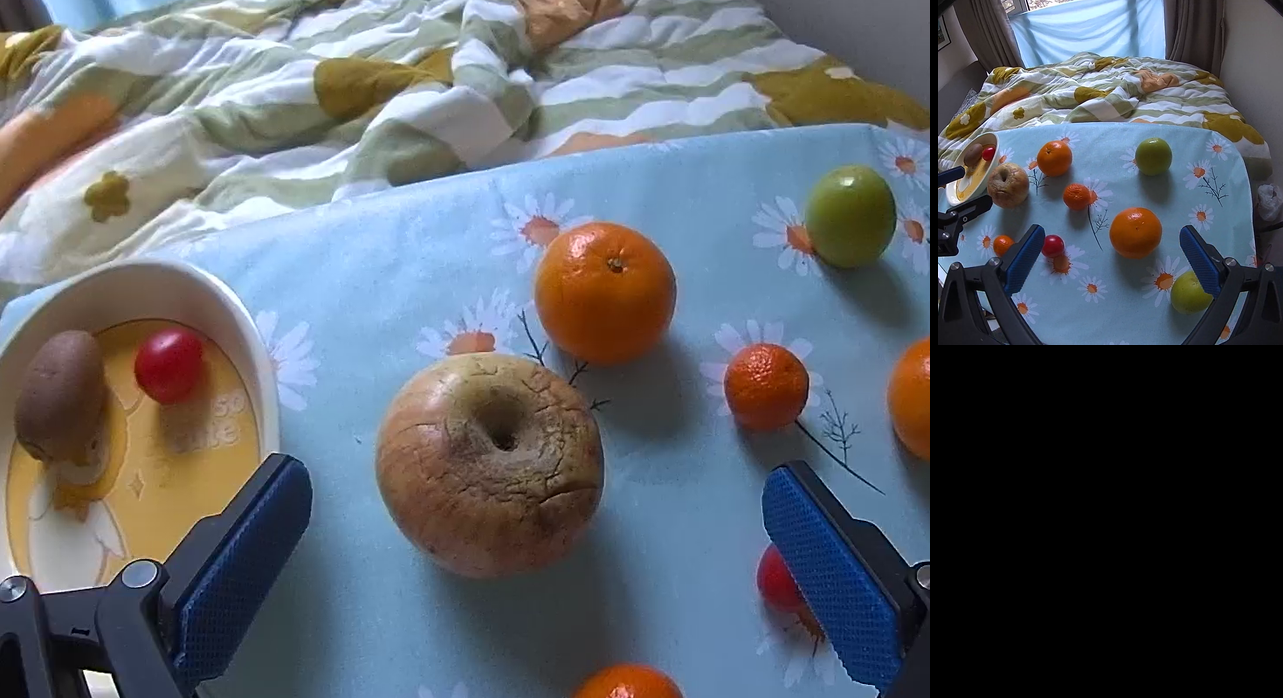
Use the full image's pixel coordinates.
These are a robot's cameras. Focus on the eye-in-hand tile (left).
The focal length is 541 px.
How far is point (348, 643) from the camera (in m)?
0.158
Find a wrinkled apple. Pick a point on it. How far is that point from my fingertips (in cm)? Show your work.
Where the fingertips would meet: pixel (538, 448), depth: about 13.1 cm
Wrinkled apple: pixel (488, 464), depth: about 14.1 cm
Ahead = object depth - fingertip depth = 14.1 - 13.1 = 1.0 cm
Right of the fingertips: about -1.4 cm
Down from the fingertips: about 0.8 cm
Straight-line distance = sqrt(ahead^2 + right^2 + down^2) = sqrt(1.0^2 + (-1.4)^2 + 0.8^2) = 1.9 cm
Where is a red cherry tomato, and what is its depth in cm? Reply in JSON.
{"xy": [170, 364], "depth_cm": 18.6}
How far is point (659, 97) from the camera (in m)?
0.629
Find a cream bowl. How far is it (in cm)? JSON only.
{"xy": [246, 333], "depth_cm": 18.7}
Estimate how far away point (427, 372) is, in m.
0.162
